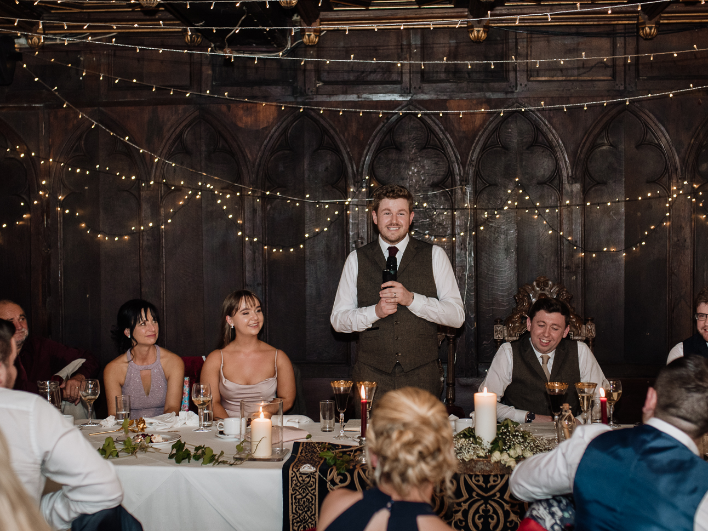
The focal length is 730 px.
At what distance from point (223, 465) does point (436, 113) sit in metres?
3.56

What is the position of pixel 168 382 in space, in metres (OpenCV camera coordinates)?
(-1.00, 0.63, 3.95)

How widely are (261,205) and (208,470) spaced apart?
3.32 meters

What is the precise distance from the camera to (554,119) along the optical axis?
18.4ft

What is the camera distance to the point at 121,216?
590cm

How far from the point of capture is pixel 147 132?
229 inches

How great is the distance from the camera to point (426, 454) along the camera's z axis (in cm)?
167

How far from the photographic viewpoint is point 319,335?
5802 mm

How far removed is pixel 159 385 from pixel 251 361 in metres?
0.51

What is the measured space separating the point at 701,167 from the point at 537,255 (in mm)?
1399

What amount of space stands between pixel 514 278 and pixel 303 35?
8.01 ft

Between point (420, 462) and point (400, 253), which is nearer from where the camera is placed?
point (420, 462)

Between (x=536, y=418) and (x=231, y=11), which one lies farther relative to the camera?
(x=231, y=11)

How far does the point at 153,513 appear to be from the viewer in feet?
9.08

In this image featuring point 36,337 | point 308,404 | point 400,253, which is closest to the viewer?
point 400,253

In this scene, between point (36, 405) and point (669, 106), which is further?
point (669, 106)

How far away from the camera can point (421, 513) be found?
5.38 ft

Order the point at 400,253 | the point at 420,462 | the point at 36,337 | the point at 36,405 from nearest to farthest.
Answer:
the point at 420,462, the point at 36,405, the point at 400,253, the point at 36,337

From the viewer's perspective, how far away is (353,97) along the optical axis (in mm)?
5669

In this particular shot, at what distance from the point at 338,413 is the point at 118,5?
367 centimetres

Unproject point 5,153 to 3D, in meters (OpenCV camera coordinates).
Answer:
(-2.83, -0.91, 5.93)

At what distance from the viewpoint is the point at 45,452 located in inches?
81.8

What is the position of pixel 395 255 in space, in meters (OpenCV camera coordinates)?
(0.23, -0.05, 3.94)
